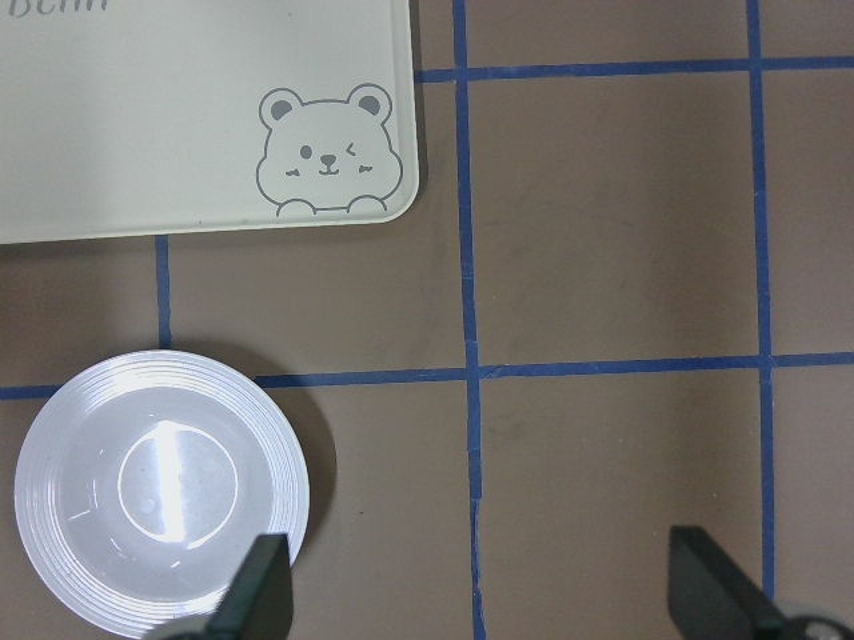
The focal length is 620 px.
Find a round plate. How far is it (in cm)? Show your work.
Position in the image: (158, 460)
Endpoints: (32, 562), (279, 409)
Size in pixels = sqrt((279 - 32)^2 + (562 - 409)^2) = 291 px
Actual size: about 22.1 cm
Distance = focal length * actual size / size in pixels = 620 * 22.1 / 291 = 47.1 cm
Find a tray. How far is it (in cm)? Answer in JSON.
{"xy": [162, 116], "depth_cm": 48.9}
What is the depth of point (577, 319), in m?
0.500
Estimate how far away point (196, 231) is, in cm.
49.3
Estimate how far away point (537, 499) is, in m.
0.503
